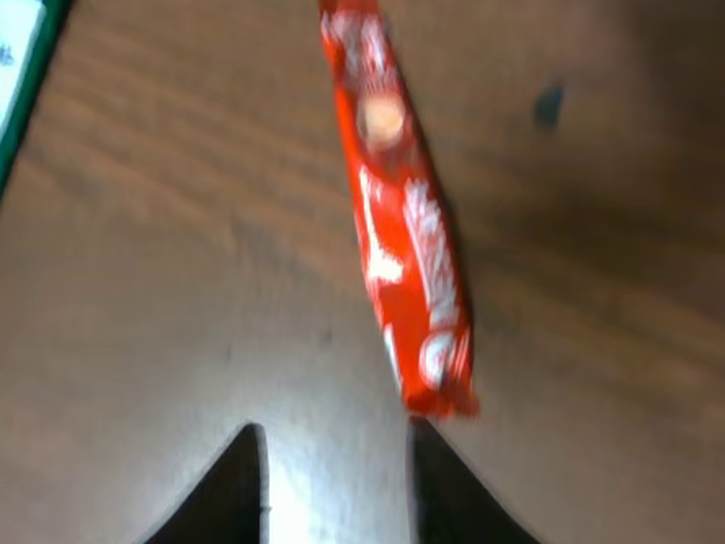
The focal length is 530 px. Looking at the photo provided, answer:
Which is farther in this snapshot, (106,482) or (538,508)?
(106,482)

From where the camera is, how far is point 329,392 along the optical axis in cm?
18.7

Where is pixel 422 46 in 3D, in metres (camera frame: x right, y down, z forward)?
(0.021, -0.081, 0.192)

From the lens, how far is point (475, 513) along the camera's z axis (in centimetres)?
6.3

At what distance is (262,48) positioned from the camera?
0.201m

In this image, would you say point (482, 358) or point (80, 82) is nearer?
point (482, 358)

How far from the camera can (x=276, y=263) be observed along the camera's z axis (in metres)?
0.193

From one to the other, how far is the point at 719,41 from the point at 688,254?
7.0 centimetres

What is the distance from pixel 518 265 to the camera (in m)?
0.182

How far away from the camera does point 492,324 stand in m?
0.181

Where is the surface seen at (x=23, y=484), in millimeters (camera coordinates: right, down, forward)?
(-135, 85, 201)

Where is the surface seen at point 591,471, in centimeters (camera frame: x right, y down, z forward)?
(7.3, 6.4, 17.4)

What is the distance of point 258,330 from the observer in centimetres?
19.2

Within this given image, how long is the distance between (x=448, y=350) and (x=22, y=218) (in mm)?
179

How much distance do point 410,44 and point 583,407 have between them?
0.138m

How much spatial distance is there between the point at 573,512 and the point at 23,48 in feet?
0.880

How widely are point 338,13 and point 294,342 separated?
12.1cm

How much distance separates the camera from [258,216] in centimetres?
19.6

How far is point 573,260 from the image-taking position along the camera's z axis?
7.07 inches

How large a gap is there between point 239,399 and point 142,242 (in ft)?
0.235
